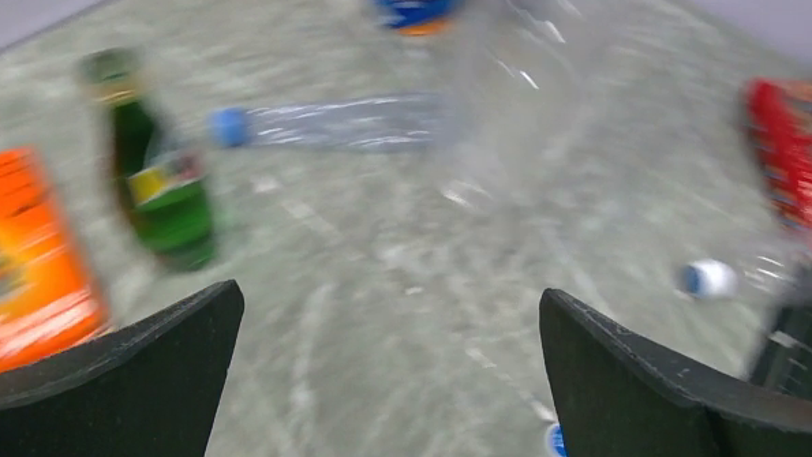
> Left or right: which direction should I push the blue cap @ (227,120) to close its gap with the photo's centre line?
Right
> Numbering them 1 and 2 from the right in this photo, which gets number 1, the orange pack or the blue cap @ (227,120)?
The blue cap
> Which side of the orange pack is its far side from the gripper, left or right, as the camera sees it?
Left
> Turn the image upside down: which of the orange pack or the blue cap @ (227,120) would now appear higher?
The orange pack
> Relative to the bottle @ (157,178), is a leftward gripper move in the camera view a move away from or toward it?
Toward
